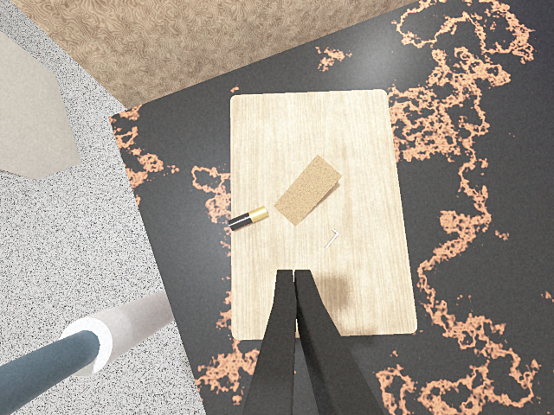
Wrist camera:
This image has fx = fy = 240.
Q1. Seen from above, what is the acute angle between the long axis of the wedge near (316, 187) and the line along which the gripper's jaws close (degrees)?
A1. 46

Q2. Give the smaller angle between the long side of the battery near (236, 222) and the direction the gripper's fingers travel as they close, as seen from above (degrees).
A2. 23

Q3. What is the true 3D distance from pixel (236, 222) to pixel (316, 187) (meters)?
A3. 0.152

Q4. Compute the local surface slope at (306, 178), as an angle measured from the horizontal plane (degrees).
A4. 26

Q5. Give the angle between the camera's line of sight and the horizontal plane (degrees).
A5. 80

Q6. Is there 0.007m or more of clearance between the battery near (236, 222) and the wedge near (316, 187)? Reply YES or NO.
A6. YES.

